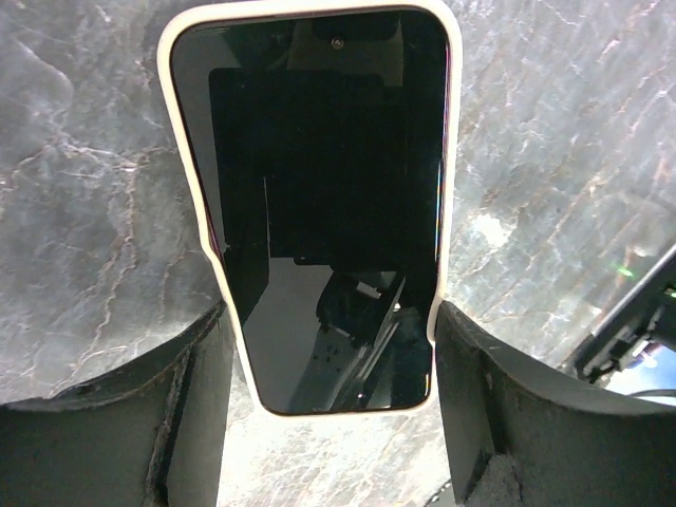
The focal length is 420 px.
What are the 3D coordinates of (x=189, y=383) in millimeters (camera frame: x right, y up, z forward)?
(-33, -27, 87)

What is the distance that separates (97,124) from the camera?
10.7cm

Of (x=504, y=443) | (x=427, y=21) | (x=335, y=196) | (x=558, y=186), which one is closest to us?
(x=504, y=443)

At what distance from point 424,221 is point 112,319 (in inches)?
4.08

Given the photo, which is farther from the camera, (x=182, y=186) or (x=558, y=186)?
(x=558, y=186)

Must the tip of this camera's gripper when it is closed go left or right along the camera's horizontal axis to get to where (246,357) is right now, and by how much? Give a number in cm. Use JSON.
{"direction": "left", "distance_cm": 3.2}

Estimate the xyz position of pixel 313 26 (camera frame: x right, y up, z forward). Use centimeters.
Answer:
(-0.7, 5.4, 9.8)

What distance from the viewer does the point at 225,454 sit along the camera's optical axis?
0.113 meters

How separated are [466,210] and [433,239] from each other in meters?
0.073

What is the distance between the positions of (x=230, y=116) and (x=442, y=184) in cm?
6.1

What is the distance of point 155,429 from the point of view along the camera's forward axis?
72 millimetres

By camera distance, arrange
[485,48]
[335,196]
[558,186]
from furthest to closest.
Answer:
1. [558,186]
2. [485,48]
3. [335,196]

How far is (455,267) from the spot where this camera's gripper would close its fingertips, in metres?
0.084

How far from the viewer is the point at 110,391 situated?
0.070m

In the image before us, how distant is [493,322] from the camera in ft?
0.829

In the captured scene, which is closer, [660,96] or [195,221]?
[195,221]

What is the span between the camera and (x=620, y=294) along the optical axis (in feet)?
1.096

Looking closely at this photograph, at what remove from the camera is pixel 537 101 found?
18.5 centimetres

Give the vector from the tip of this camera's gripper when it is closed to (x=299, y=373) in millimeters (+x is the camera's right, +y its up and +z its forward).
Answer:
(-15, -25, 2)

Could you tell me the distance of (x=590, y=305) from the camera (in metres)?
0.316

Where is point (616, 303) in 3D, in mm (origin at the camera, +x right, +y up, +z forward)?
(226, -40, 340)

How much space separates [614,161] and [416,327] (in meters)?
0.181

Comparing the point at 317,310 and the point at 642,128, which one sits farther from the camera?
the point at 642,128

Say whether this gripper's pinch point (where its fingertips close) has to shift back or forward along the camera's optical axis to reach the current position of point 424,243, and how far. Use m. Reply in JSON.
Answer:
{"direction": "back", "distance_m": 0.020}

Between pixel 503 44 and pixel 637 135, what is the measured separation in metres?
0.135

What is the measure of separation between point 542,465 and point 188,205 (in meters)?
0.113

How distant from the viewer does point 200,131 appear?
108 mm
